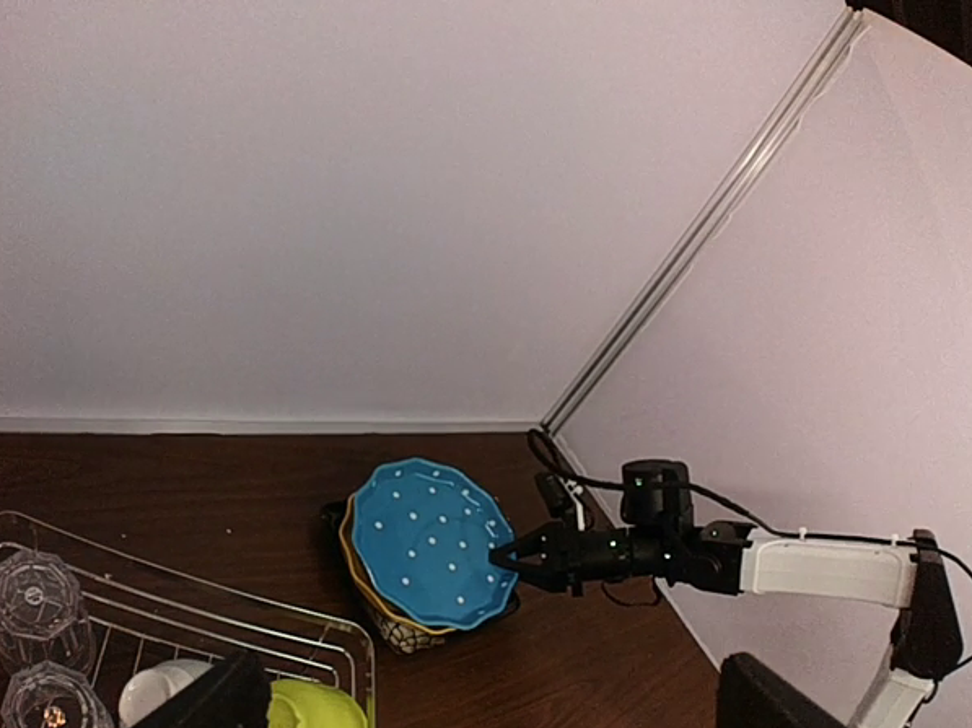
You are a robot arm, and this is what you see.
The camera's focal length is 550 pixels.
The distance from the fingertips to the yellow plate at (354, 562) is 44.7 cm.
The lateral move that lines the hand up with the lime-green bowl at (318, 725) is 11.6 cm left.
The gripper's remaining advance to be level with the lime-green bowl is 13.5 cm.
